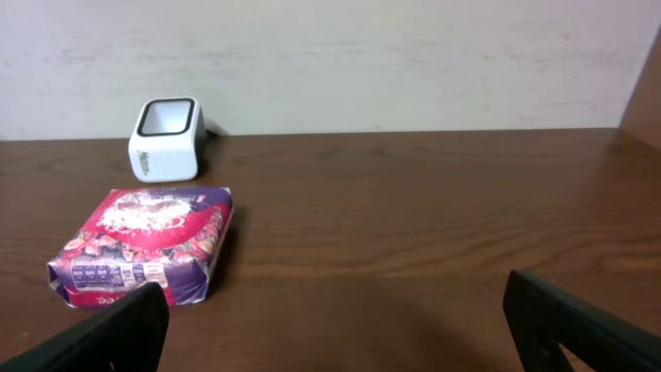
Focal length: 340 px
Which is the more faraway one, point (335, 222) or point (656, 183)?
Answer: point (656, 183)
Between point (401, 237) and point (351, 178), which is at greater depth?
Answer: point (351, 178)
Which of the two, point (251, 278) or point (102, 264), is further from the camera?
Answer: point (251, 278)
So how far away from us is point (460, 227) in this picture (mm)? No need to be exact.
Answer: 377 millimeters
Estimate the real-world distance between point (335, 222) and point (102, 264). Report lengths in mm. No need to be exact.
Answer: 227 millimeters
